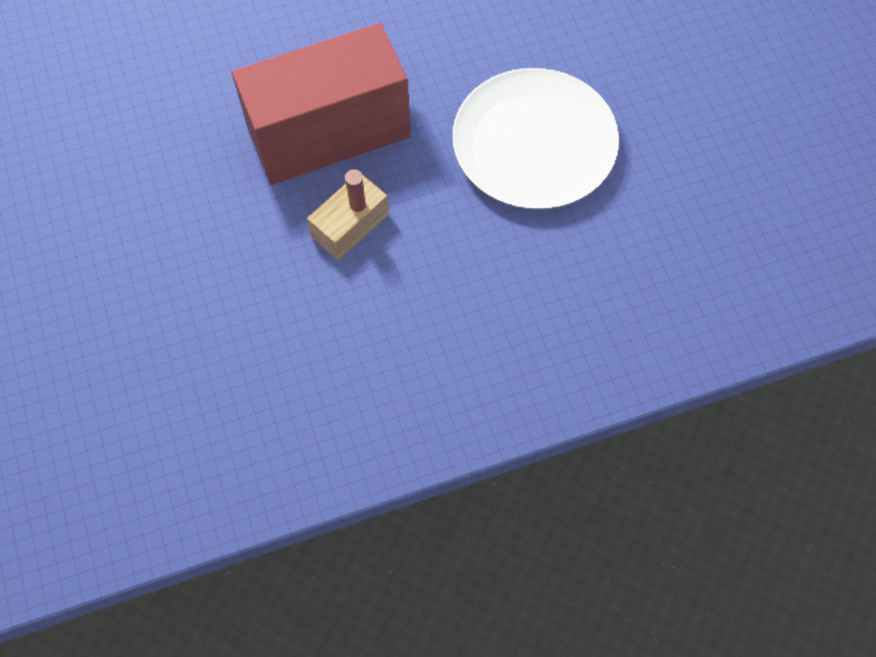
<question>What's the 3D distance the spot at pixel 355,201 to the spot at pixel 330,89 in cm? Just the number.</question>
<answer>9.7</answer>
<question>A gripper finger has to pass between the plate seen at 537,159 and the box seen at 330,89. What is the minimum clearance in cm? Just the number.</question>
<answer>3.9</answer>
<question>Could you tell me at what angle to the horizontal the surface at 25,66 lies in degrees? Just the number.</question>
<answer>0</answer>
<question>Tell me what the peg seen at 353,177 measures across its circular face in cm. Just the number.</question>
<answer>1.4</answer>
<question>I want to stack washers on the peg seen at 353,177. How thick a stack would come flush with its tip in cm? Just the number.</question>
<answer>4.5</answer>
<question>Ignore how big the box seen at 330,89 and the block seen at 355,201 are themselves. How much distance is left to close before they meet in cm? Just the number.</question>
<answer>3.7</answer>
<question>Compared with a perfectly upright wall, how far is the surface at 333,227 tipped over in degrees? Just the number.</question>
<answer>89</answer>
